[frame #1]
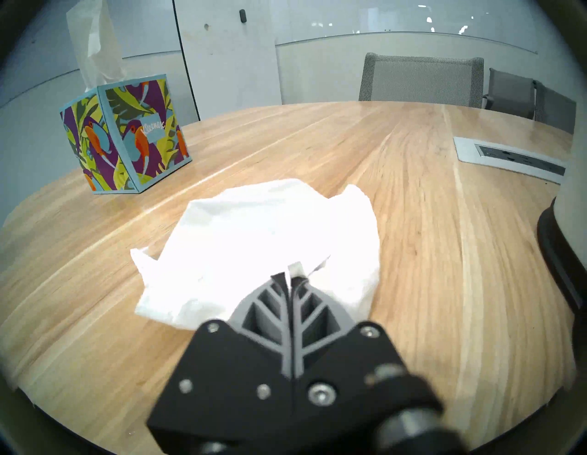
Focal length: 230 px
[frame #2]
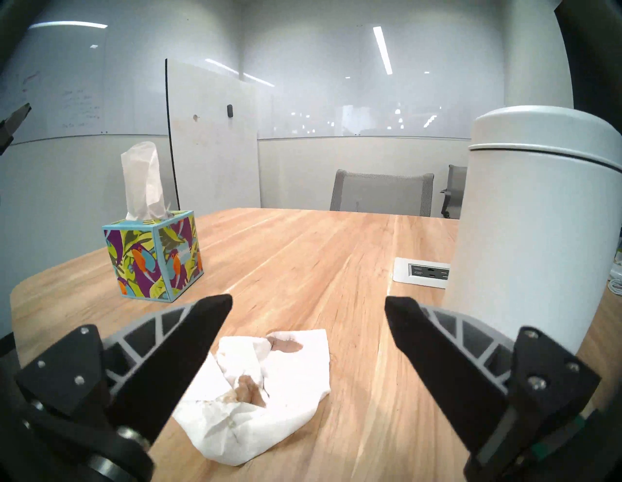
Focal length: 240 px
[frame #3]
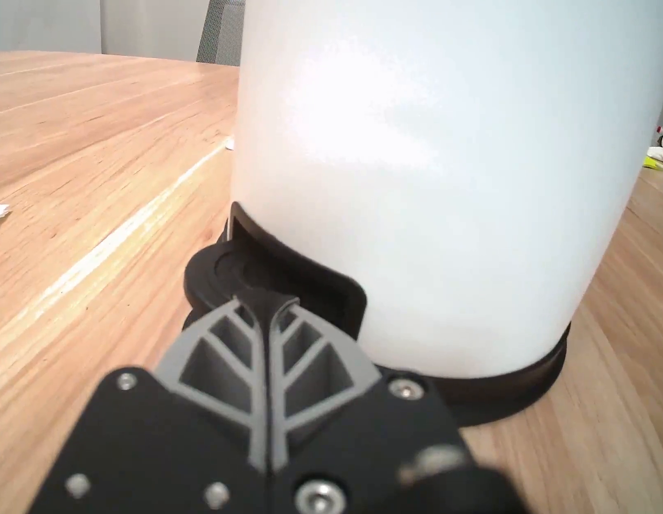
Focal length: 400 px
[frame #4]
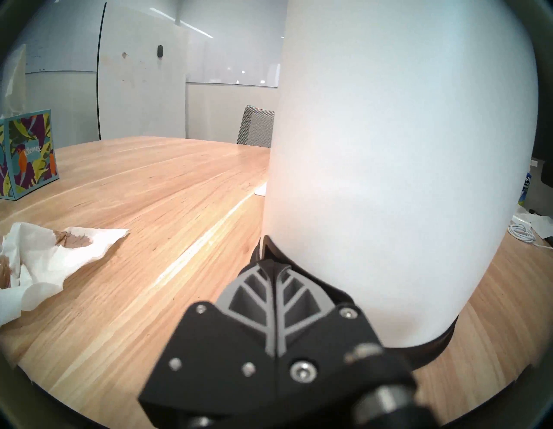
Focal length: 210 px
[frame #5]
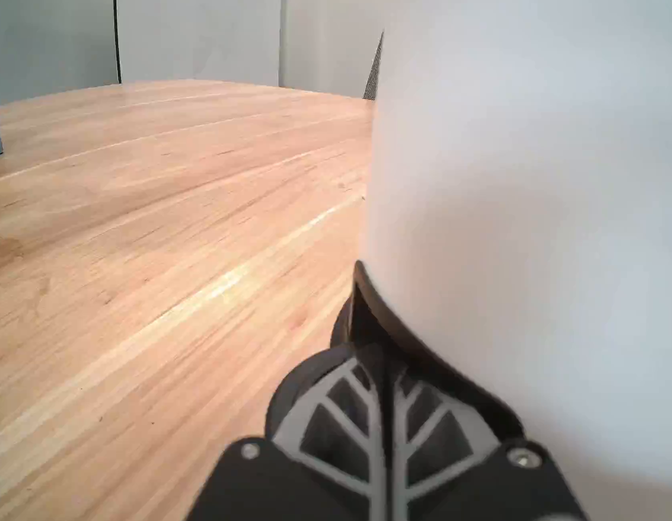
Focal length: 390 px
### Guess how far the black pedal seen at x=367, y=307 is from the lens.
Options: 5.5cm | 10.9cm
10.9cm

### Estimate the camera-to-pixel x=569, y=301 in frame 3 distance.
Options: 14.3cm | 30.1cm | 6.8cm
14.3cm

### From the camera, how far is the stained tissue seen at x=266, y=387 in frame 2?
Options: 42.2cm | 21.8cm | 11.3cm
21.8cm

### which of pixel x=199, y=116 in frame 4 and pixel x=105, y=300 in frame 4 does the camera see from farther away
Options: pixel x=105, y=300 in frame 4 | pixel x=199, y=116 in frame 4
pixel x=199, y=116 in frame 4

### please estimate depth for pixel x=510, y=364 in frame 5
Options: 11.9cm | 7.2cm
7.2cm

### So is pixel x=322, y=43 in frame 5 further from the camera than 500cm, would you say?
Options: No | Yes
No

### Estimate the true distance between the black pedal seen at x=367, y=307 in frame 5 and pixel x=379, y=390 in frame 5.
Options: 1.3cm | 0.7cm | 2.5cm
2.5cm

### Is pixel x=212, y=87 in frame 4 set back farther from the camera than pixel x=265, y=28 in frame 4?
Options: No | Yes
Yes

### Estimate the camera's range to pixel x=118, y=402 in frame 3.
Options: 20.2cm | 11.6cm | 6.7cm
6.7cm

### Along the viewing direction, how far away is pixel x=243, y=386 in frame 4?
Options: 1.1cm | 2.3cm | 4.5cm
4.5cm

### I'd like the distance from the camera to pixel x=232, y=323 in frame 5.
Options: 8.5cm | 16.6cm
16.6cm

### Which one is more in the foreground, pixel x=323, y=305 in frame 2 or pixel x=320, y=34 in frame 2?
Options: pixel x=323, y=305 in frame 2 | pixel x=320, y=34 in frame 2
pixel x=323, y=305 in frame 2

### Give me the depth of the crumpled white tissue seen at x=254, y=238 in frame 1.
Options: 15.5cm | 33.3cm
15.5cm

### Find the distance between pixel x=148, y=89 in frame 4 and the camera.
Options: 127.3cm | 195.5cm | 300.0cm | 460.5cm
195.5cm

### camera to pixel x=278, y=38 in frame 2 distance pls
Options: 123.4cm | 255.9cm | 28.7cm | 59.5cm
255.9cm

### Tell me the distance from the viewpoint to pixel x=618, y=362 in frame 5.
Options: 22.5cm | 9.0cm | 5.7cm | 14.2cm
5.7cm

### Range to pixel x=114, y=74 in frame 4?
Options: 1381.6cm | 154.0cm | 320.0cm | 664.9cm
154.0cm

